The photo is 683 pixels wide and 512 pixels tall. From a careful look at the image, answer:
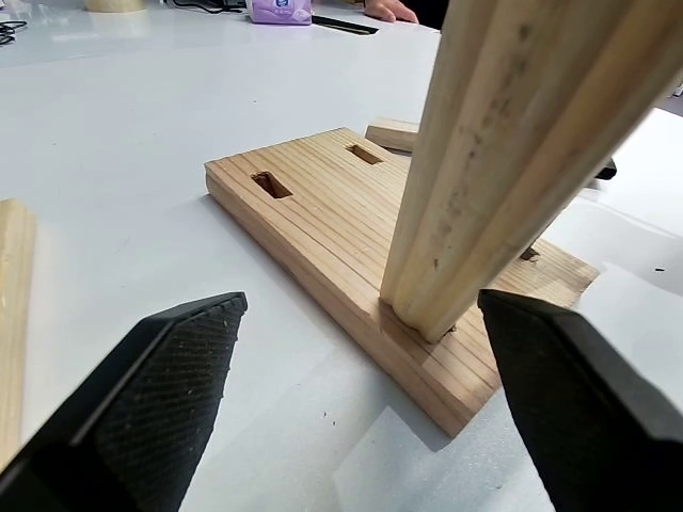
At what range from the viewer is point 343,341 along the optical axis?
16.7 centimetres

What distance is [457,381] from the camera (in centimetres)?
13.6

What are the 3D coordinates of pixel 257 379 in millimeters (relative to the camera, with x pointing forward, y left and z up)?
(149, 44, -47)

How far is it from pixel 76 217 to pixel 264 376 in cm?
17.4

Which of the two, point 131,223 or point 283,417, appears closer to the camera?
point 283,417

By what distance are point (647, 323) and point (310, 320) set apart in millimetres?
205

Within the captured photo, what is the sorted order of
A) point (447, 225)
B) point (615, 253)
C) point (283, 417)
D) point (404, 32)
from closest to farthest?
1. point (447, 225)
2. point (283, 417)
3. point (615, 253)
4. point (404, 32)

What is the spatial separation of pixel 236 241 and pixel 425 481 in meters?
0.170

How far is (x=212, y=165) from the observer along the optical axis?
0.233 m

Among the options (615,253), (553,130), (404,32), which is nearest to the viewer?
(553,130)

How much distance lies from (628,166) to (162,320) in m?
0.457

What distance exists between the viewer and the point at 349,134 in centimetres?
29.1

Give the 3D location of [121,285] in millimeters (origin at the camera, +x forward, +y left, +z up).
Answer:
(177, 126, -4)

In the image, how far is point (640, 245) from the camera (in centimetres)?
25.3

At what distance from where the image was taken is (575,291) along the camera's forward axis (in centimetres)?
18.2

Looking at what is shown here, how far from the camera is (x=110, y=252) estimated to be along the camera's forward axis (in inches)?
7.60

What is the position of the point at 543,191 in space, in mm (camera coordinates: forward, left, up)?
(80, -47, 21)

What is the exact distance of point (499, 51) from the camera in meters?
0.068

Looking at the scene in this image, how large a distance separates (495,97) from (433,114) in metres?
0.019

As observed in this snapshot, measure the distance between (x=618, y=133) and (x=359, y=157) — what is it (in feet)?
0.764

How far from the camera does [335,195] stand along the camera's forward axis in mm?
223

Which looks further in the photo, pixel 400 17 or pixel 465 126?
pixel 400 17
